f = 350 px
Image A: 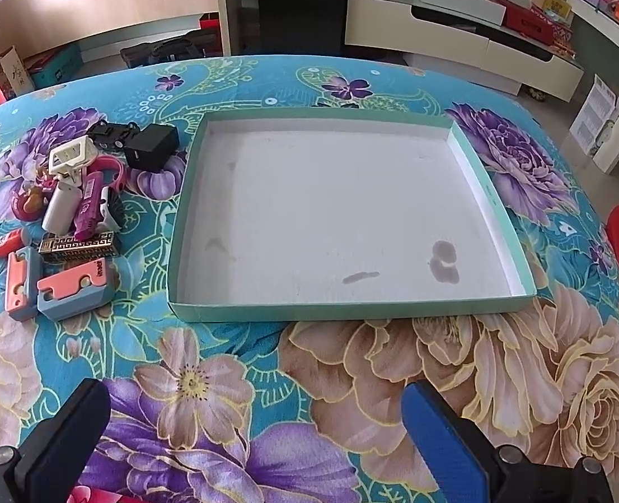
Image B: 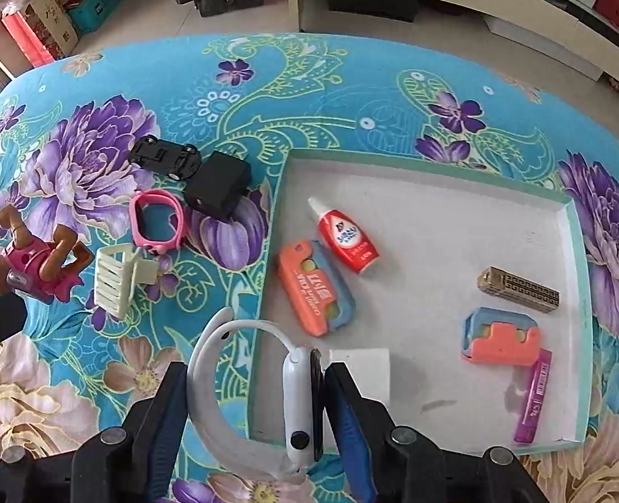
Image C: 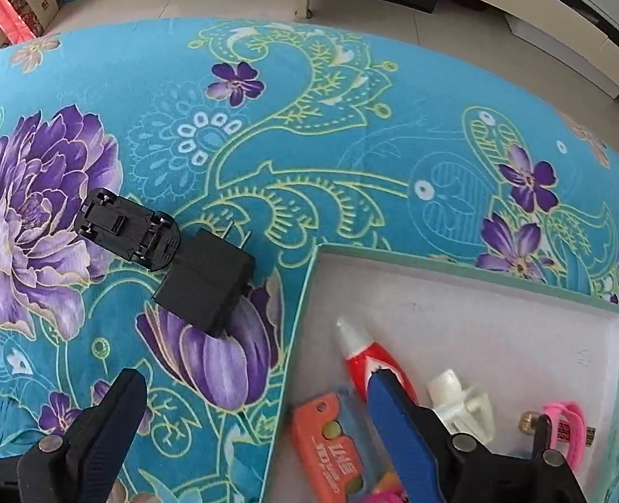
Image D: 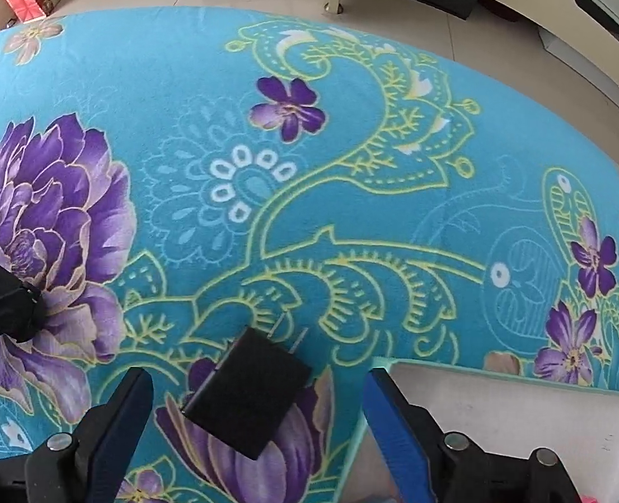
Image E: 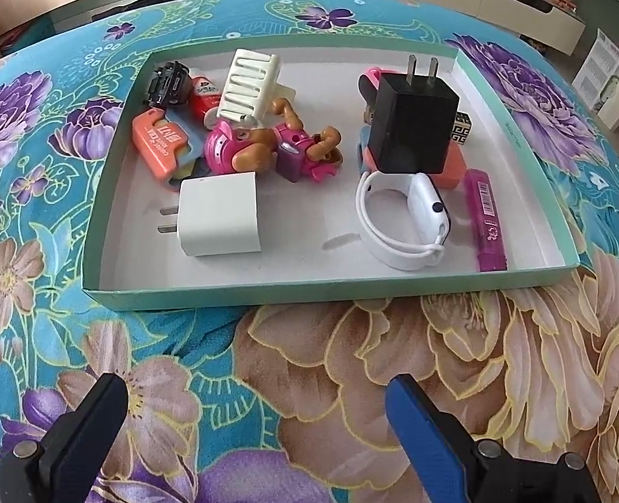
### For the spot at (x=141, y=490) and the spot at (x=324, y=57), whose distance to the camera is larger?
spot at (x=324, y=57)

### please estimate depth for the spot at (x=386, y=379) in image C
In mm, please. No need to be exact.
107

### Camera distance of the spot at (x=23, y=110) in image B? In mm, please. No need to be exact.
351

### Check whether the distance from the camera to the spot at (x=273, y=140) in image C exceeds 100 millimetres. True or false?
True

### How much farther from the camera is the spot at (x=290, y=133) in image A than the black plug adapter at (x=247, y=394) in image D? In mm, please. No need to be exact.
231

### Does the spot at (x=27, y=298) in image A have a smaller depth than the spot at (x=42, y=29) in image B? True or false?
True

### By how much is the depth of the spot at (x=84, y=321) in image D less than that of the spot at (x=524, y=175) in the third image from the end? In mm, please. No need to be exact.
83

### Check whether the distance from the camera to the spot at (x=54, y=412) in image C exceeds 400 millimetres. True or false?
False

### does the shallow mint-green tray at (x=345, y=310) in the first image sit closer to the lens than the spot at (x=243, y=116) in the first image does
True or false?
True

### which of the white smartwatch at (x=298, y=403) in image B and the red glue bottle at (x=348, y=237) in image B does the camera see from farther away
red glue bottle

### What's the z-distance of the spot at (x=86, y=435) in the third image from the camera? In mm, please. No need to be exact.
64

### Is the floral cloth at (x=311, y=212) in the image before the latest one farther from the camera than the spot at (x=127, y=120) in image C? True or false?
False

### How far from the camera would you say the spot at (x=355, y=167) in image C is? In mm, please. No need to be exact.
227

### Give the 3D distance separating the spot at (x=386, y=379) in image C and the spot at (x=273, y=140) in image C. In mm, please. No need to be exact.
175

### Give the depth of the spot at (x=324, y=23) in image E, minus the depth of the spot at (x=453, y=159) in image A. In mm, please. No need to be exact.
-49

